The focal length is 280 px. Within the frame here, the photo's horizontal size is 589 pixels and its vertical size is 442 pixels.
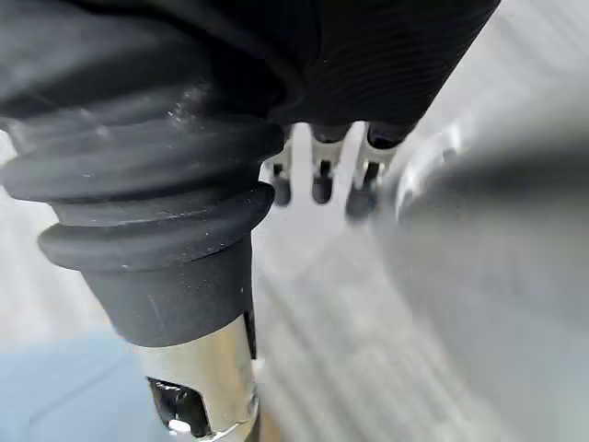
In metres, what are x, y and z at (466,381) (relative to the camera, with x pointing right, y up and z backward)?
(0.374, -0.310, -0.572)

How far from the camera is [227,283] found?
0.061 metres

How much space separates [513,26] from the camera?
1.602 feet

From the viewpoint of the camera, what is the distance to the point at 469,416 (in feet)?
1.893

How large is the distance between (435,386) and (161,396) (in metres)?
0.692

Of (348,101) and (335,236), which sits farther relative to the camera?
(335,236)

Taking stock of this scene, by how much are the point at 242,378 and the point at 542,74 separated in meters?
0.697

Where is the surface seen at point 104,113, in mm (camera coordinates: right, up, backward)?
(-27, 18, -41)

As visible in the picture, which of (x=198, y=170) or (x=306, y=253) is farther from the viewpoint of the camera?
(x=306, y=253)

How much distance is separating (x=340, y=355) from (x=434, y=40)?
2.238 feet

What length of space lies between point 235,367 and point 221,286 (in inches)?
0.92

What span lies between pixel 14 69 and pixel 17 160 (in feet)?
0.047

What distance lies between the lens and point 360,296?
0.622 metres

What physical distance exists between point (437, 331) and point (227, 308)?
64.3cm

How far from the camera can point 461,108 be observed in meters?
0.528

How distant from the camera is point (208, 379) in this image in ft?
0.217

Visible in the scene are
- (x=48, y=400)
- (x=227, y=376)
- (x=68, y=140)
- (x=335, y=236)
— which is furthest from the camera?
(x=335, y=236)

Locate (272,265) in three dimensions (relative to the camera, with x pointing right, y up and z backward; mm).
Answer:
(-31, -82, -680)

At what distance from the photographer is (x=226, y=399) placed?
6.9 cm

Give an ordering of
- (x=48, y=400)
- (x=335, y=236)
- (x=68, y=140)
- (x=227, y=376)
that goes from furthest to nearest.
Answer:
(x=335, y=236)
(x=48, y=400)
(x=227, y=376)
(x=68, y=140)

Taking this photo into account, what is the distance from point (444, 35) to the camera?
66mm

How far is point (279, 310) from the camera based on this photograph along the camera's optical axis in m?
0.689

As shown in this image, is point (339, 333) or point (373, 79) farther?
point (339, 333)
